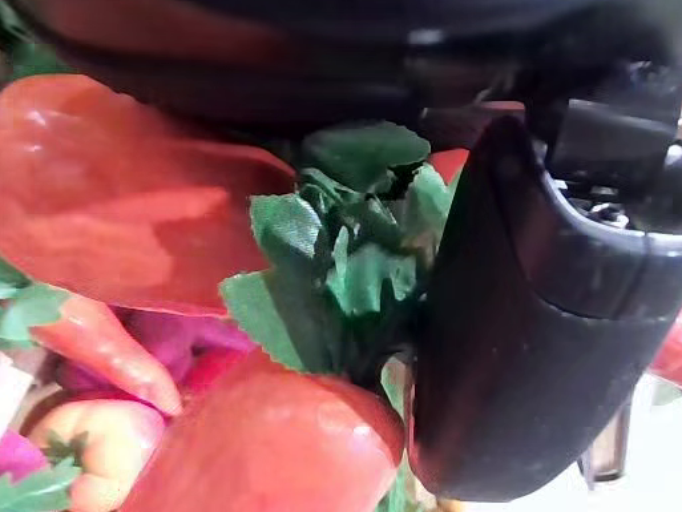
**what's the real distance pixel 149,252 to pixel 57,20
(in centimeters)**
3.9 cm.

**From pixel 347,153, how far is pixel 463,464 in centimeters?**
5.5 cm.

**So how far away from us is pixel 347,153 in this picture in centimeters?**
7.0 cm.

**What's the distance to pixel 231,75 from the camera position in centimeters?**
6.6 cm.

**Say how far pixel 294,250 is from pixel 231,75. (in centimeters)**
2.9 cm.

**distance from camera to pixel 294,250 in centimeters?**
6.4 cm.

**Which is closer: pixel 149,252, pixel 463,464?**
Pixel 463,464.

